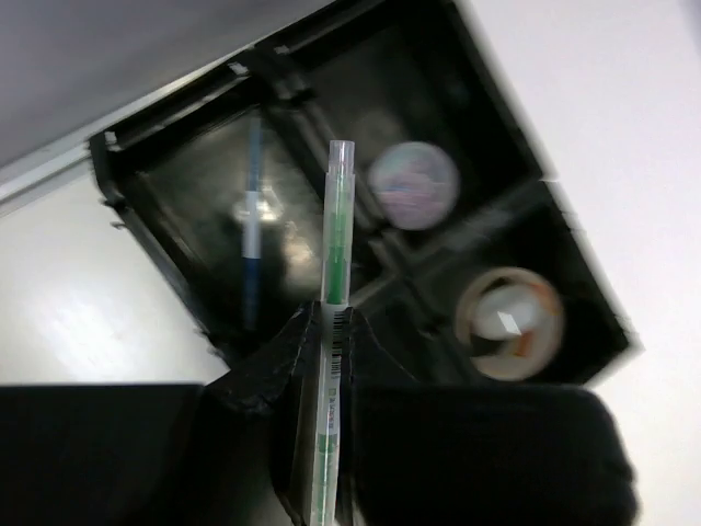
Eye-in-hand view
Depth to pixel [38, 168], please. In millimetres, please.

292 mm

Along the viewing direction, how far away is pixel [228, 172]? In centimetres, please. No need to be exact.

31 cm

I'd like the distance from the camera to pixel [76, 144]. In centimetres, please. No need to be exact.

30 cm

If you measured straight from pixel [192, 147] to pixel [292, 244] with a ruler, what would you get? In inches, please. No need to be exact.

4 in

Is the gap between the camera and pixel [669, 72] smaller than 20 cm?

No

